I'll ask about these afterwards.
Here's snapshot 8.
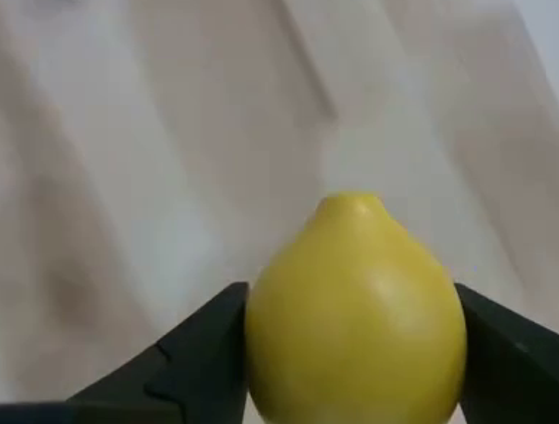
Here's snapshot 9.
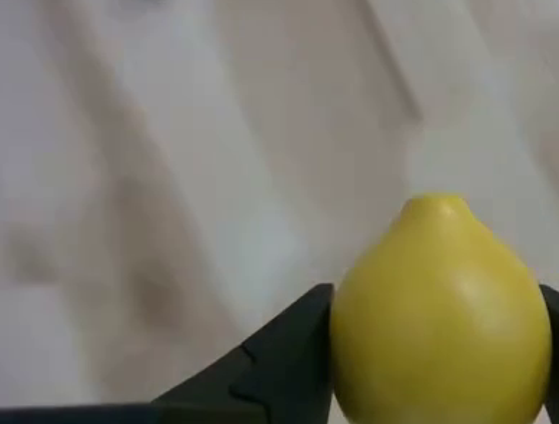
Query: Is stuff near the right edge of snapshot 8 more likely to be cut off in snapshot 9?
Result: yes
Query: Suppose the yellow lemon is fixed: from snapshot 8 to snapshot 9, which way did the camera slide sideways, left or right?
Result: left
